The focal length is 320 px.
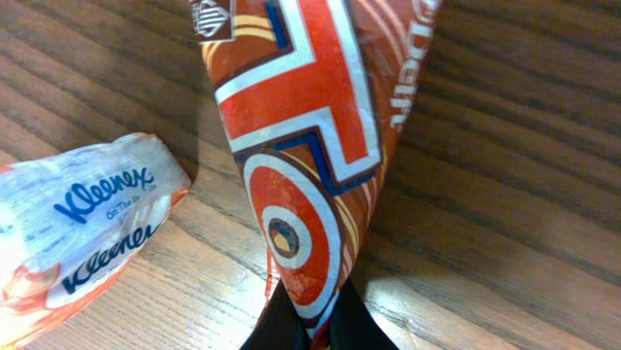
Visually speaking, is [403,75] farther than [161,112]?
No

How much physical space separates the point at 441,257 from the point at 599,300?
3.8cm

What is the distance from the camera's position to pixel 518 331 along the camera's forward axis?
0.281 feet

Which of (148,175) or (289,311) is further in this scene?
(148,175)

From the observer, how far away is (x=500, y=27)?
0.227ft

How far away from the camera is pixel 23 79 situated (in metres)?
0.113

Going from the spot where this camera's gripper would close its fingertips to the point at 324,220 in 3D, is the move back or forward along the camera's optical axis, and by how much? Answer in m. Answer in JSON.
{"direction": "back", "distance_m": 0.040}

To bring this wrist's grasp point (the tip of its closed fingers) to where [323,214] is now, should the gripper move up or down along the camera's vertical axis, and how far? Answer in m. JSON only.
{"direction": "up", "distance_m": 0.028}

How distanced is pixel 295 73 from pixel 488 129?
5.3 cm

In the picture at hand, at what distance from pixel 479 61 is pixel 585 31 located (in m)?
0.020

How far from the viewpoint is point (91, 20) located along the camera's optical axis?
9.8 cm

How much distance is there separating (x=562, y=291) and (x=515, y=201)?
1.05 inches

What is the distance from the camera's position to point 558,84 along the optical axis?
0.069 meters

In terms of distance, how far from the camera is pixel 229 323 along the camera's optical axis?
0.116 meters

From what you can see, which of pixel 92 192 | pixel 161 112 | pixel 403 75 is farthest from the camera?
pixel 161 112

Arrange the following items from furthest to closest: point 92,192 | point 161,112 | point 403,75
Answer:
1. point 161,112
2. point 92,192
3. point 403,75

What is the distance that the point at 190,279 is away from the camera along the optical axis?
4.55 inches

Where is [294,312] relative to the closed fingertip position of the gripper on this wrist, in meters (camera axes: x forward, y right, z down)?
(-0.028, -0.003, -0.005)

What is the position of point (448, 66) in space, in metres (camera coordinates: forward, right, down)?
(0.074, 0.033, -0.025)

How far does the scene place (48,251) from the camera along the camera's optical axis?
0.063 meters

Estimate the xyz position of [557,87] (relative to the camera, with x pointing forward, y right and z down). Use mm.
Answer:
(69, 55, -19)

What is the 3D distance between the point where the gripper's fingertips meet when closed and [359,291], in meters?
0.016

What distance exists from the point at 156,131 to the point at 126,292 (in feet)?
0.234

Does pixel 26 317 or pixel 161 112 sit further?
pixel 161 112

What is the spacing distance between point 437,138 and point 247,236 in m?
0.064

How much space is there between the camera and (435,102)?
0.077 metres

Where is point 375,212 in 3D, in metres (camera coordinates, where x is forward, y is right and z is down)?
(0.089, 0.019, 0.011)
